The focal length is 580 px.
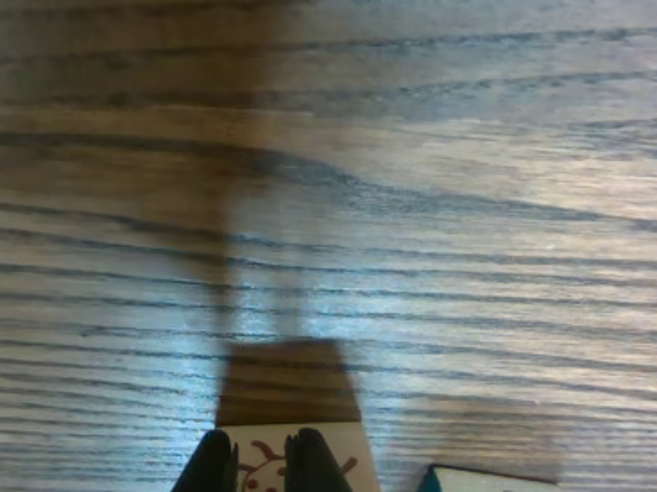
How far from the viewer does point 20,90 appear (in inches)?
3.26

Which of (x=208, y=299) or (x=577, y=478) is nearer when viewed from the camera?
(x=208, y=299)

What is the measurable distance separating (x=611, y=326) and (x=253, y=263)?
0.225 ft

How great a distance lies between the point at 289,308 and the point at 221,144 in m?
0.033

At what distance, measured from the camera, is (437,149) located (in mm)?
96

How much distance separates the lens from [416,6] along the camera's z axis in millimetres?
86

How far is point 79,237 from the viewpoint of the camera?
0.095m

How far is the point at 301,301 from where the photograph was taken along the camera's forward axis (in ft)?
0.345

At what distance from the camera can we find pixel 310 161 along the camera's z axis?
0.094 meters

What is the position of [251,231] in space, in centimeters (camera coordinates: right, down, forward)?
(-1.3, -0.2, 9.8)

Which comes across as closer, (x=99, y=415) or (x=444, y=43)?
(x=444, y=43)

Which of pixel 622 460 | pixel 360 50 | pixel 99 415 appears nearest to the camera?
pixel 360 50

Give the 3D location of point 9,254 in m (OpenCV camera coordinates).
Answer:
(-0.055, 0.002, 0.094)

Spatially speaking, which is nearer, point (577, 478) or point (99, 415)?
point (99, 415)

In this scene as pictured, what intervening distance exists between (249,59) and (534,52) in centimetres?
4.2

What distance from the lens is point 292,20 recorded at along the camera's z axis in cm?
8.4

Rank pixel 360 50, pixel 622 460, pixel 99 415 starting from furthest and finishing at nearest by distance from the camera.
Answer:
pixel 622 460 → pixel 99 415 → pixel 360 50

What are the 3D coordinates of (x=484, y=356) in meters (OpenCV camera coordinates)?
(0.029, 0.021, 0.116)

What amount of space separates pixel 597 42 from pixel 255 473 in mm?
91

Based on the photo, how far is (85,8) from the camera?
7.9 centimetres

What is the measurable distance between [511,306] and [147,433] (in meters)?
0.075

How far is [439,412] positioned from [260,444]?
0.121ft

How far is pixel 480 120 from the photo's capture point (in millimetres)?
94
